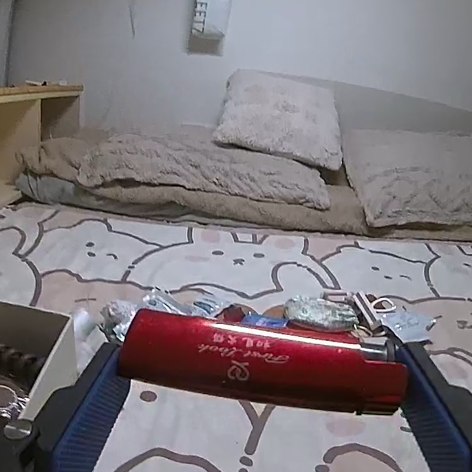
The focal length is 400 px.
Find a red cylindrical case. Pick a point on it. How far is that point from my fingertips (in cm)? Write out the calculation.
Where the fingertips would meet: at (256, 344), depth ≈ 13.1 cm
Red cylindrical case: at (288, 366), depth ≈ 10.1 cm
Forward = object depth - fingertip depth = 10.1 - 13.1 = -3.0 cm
Right of the fingertips ≈ 0.8 cm
Down from the fingertips ≈ -0.2 cm
Straight-line distance = √(forward² + right² + down²) = √((-3.0)² + 0.8² + (-0.2)²) = 3.1 cm
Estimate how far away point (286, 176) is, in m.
1.075
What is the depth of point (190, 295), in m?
0.667
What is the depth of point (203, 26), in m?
1.151
